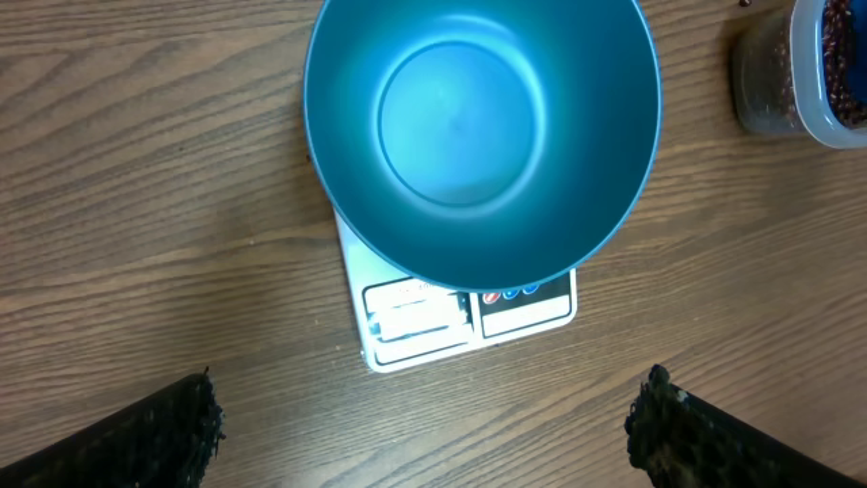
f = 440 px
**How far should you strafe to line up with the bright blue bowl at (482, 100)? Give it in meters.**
Right: 0.03 m

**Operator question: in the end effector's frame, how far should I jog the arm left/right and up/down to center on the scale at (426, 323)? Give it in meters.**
Left: 0.01 m, down: 0.10 m

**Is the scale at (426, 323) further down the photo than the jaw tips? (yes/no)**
No

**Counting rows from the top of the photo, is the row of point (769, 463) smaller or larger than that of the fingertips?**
Larger

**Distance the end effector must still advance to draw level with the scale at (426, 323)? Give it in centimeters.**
16 cm

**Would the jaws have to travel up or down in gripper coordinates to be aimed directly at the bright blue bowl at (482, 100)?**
Up

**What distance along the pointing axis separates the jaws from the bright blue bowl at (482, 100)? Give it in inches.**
8 in

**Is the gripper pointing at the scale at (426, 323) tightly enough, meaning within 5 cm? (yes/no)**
No

